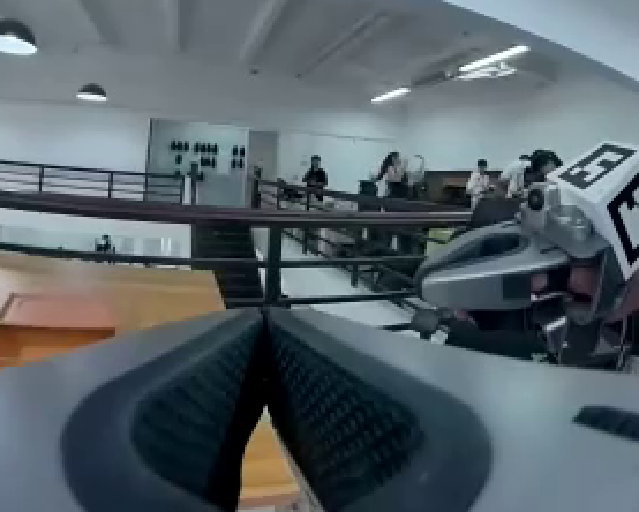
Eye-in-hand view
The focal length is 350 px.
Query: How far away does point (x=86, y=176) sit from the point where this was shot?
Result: 6.18 m from the camera.
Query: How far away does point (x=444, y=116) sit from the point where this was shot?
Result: 5.94 m from the camera.
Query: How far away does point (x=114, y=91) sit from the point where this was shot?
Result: 5.64 m from the camera.
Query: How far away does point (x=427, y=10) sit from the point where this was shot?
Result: 1.78 m from the camera.
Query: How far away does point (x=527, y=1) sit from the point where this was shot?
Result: 1.95 m from the camera.
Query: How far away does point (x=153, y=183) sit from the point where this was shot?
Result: 6.86 m from the camera.
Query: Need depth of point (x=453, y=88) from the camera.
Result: Looks like 5.77 m.
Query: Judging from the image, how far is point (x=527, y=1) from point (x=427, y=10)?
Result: roughly 0.93 m
